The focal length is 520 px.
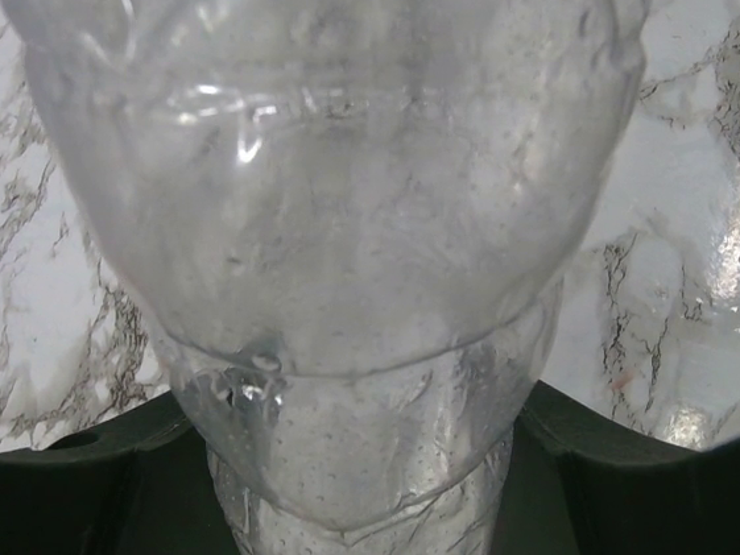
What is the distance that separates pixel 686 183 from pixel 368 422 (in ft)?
0.865

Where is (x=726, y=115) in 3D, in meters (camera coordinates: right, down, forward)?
(0.184, -0.084, 0.256)

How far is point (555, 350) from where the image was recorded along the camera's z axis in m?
0.269

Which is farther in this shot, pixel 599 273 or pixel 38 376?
pixel 38 376

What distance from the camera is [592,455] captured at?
6.3 centimetres

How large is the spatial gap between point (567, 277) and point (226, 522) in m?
0.221

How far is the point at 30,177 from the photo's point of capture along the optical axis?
41.3cm

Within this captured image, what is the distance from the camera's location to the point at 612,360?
25.9cm

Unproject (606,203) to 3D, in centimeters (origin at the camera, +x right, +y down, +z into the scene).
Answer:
(12.7, -4.0, 27.0)

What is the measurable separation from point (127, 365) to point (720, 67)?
40.1 centimetres

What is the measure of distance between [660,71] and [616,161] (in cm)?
5.4

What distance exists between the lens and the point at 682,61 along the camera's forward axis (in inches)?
10.50

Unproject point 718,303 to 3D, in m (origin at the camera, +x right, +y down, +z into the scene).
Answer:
(0.173, 0.013, 0.246)

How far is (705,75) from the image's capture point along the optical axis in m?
0.262

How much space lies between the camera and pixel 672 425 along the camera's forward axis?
0.246 meters

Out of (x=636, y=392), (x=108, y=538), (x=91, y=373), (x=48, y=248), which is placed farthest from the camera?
(x=48, y=248)

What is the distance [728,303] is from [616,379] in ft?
0.215

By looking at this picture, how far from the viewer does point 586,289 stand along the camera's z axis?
0.268 metres

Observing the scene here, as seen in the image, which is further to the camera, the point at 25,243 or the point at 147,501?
the point at 25,243

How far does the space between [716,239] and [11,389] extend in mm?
472

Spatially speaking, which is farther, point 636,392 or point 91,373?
point 91,373

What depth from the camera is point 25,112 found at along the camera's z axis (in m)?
0.424

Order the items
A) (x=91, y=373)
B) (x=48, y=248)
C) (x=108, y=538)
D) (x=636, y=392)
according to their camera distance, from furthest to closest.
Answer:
(x=48, y=248), (x=91, y=373), (x=636, y=392), (x=108, y=538)
